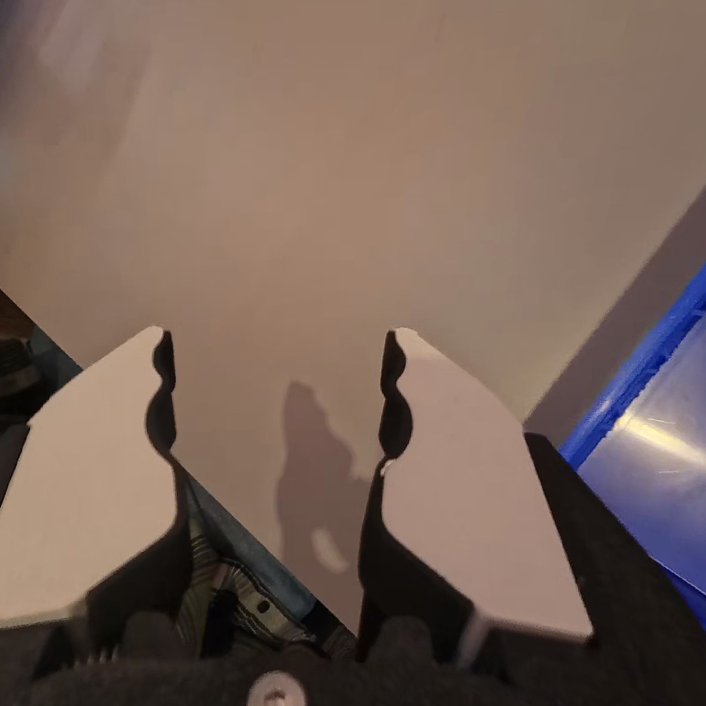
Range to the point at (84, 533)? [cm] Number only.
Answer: 6.5
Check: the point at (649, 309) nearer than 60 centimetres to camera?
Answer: yes
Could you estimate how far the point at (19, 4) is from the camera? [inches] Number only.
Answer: 18.0
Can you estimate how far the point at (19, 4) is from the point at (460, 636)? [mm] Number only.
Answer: 653
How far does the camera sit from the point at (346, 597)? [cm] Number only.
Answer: 27.5
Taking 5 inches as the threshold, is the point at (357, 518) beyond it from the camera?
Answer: yes
